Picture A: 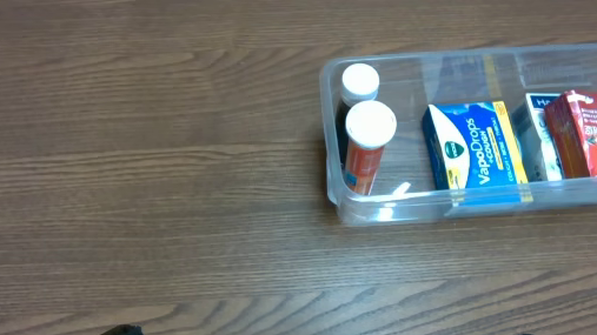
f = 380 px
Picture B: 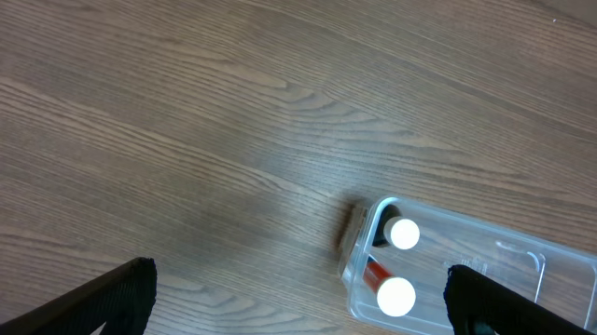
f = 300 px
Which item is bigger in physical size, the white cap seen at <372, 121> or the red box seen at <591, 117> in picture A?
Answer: red box
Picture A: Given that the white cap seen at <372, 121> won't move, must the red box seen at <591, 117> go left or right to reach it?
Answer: left
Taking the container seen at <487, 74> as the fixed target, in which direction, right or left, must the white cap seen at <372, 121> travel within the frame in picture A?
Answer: right
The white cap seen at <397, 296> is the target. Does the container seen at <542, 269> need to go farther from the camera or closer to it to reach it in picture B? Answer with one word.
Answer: closer
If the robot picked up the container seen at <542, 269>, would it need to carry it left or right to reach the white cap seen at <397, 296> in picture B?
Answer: left
